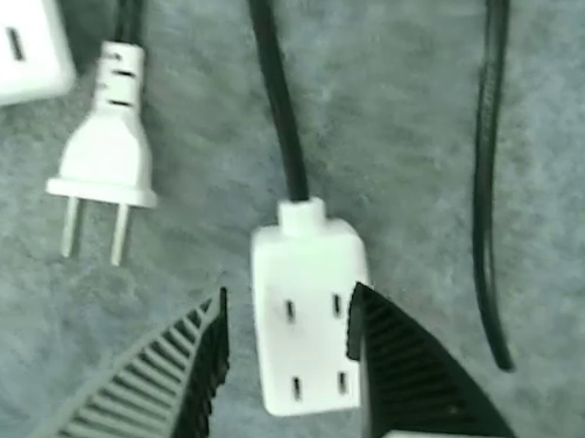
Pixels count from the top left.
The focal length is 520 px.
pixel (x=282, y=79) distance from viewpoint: 0.135 metres.
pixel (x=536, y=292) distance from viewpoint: 0.169 metres.
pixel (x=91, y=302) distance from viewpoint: 0.144 metres.
